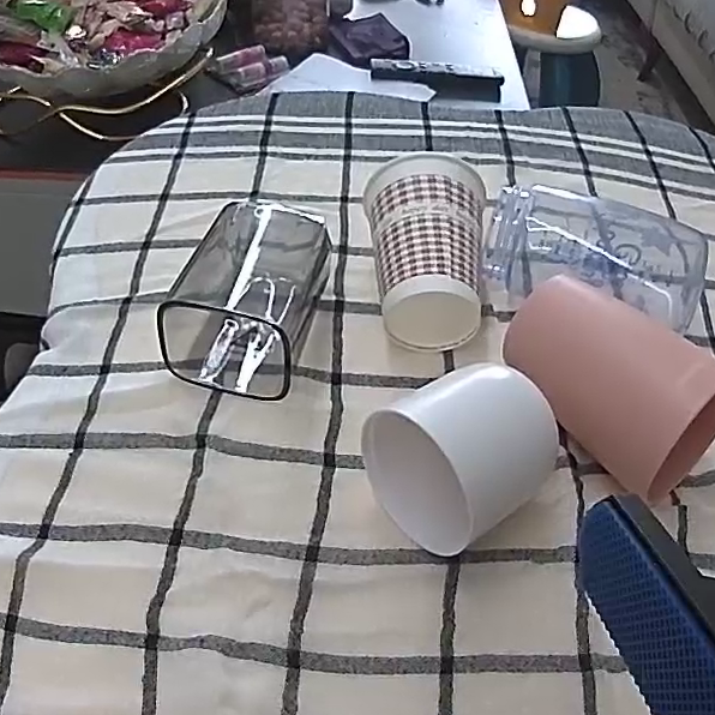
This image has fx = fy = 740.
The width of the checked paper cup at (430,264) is 0.056 m.
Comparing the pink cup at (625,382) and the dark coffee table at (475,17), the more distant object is the dark coffee table.
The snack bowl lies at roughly 0.722 m from the camera.
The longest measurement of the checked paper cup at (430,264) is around 0.109 m.
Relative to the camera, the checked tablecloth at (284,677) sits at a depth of 0.259 m.
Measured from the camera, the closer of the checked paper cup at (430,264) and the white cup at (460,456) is the white cup.
